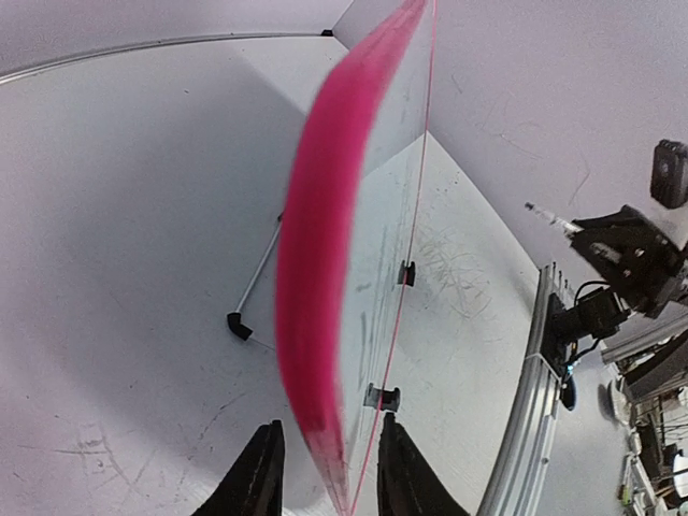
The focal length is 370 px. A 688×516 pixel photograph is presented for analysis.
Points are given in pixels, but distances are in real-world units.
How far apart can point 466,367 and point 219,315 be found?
0.314 meters

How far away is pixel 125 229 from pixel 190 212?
0.219 feet

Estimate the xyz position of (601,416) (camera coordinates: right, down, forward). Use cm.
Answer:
(59.7, 36.9, 61.0)

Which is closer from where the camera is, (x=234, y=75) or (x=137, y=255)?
(x=137, y=255)

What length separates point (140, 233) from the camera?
0.935 ft

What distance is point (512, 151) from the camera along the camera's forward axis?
2.240 ft

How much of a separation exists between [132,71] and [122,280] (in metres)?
0.277

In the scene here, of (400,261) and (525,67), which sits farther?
(525,67)

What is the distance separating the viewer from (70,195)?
0.259m

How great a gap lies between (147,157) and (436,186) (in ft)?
1.555

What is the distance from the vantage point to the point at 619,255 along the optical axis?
0.248m

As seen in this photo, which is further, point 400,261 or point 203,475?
point 400,261

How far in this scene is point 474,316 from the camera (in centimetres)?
49.7

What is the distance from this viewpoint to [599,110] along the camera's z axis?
54.6 cm

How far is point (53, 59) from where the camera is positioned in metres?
0.312

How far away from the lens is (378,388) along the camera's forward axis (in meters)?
0.344

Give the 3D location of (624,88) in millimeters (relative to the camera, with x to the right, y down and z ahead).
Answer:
(552, -311, 498)

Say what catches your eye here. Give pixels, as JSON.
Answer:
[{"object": "wire stand", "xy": [238, 324]}]
